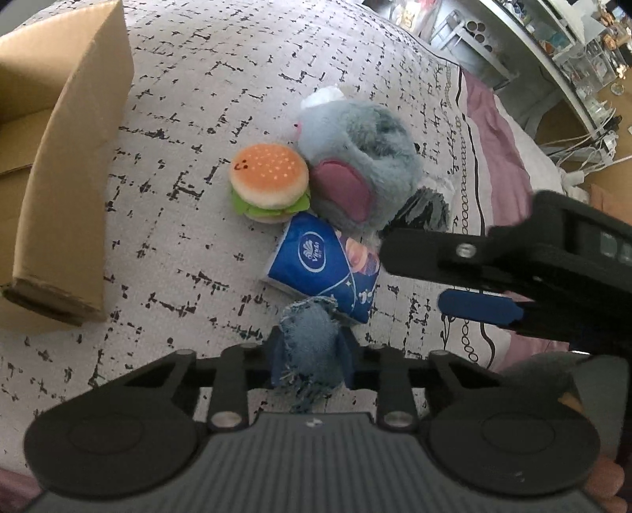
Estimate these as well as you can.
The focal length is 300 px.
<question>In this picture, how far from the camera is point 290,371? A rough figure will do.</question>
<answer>It's roughly 14 centimetres from the lens.</answer>
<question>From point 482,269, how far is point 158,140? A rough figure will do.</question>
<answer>I get 22 centimetres.</answer>
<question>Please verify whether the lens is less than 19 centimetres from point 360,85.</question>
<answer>No</answer>
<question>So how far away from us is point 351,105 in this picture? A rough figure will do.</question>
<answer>Somewhere near 18 centimetres.</answer>
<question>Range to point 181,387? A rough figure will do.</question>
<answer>Around 7 centimetres.</answer>
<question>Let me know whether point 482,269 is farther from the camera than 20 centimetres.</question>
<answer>No</answer>
